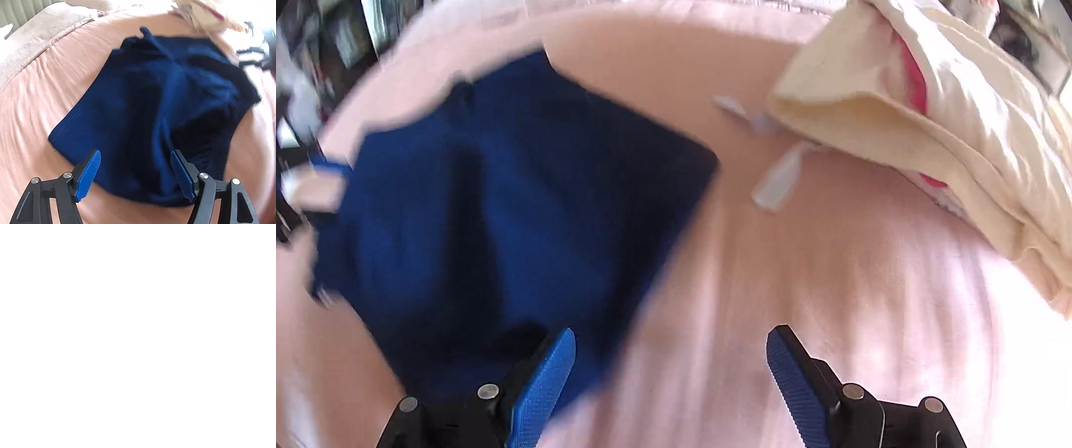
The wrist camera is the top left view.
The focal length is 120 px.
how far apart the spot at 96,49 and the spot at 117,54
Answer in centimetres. ~7.6 centimetres.
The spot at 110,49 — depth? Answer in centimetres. ~27.1 centimetres.
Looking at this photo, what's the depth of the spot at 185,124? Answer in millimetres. ~166 millimetres.
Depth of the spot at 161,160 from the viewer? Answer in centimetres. ~14.4 centimetres.
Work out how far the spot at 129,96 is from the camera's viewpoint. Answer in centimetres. ~19.9 centimetres.
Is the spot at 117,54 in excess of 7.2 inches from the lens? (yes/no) Yes.
